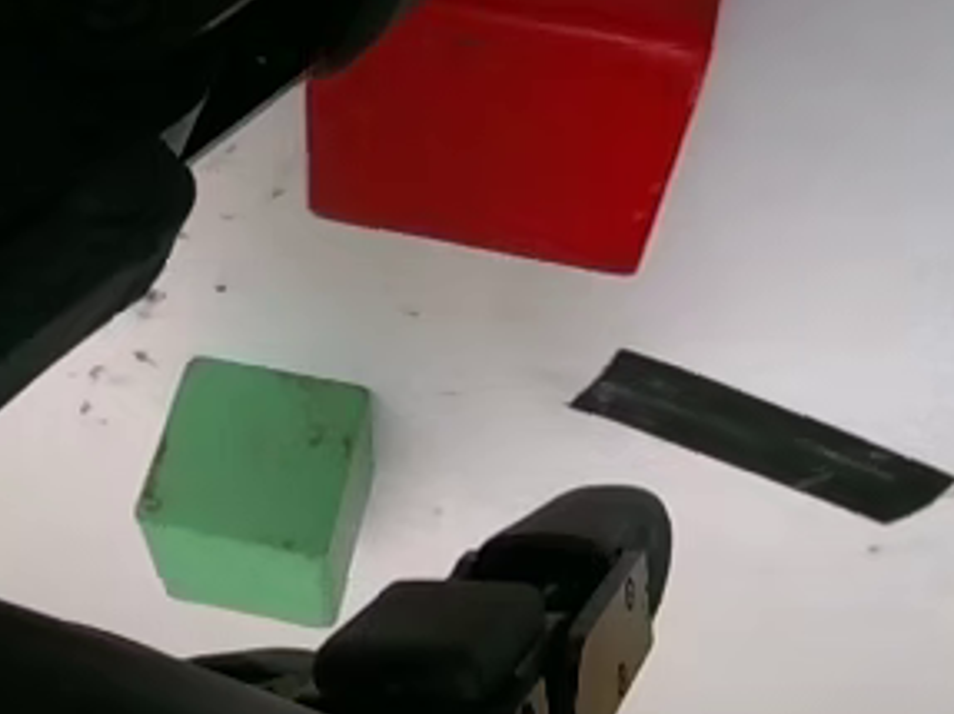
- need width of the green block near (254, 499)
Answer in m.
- Approximately 0.052 meters
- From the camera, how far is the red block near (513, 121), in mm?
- Approximately 170 millimeters
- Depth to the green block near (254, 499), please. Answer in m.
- Approximately 0.315 meters
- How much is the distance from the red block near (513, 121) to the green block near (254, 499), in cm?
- Approximately 16.1 centimeters
